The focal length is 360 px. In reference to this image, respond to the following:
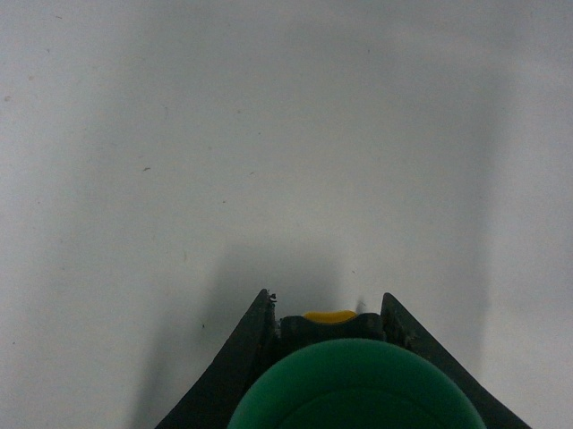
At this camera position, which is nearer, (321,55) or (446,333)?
(446,333)

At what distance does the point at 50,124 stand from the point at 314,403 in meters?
0.140

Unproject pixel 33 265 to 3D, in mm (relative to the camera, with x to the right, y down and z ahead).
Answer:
(-90, 14, 125)

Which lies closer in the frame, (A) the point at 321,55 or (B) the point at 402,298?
(B) the point at 402,298

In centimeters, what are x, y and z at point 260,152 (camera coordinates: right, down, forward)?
(-1.2, -2.7, 13.6)

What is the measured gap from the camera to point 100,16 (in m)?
0.148

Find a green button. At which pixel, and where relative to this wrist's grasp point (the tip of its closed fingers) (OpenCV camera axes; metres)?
[356, 389], offset (0.002, 0.006, -0.039)

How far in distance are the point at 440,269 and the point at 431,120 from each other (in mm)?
59

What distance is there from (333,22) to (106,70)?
0.308ft

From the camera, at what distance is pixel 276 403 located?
6.0cm

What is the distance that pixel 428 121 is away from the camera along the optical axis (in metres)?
0.142

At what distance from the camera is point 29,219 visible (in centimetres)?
12.9

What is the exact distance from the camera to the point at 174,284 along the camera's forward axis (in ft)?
0.410

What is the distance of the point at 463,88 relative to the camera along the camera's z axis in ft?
0.479

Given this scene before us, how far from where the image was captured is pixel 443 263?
0.129 metres

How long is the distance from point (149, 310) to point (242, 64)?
0.100 metres

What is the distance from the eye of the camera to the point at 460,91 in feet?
0.478
